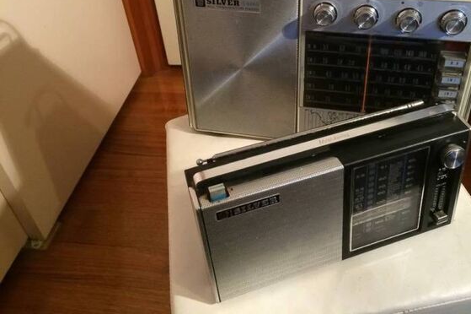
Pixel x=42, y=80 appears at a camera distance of 104.4 centimetres.
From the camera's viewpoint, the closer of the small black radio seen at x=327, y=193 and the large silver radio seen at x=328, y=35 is the small black radio.
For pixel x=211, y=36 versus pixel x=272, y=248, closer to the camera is pixel x=272, y=248.
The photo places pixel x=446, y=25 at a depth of 66.1 centimetres.
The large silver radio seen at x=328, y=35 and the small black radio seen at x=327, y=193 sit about 17.1 centimetres from each other.
